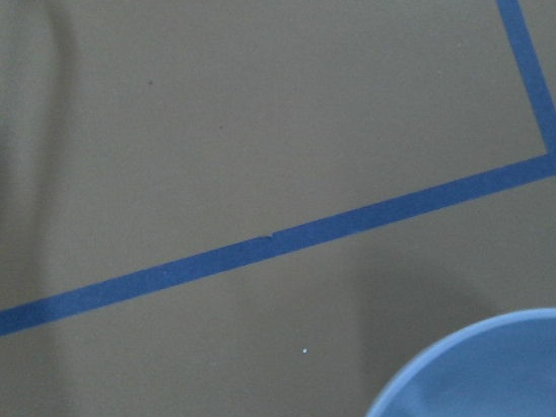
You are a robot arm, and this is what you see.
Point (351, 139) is 0.0 cm above the table.
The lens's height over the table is 19.9 cm.
